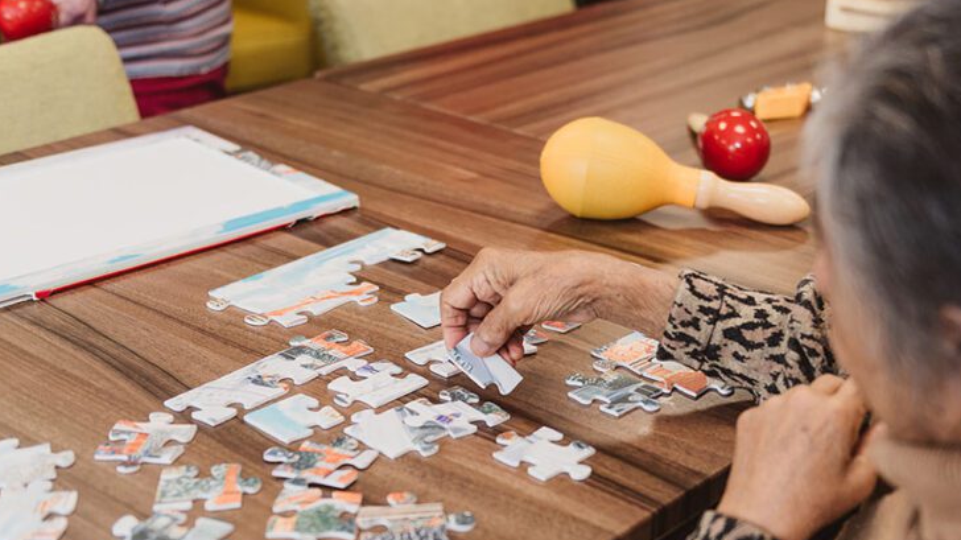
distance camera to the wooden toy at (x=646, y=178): 154 centimetres
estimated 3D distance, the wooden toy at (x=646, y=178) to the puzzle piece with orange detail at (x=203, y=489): 49 centimetres
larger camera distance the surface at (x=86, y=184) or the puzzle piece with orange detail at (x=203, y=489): the surface at (x=86, y=184)
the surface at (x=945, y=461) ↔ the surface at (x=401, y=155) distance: 79 centimetres
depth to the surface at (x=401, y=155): 170 centimetres
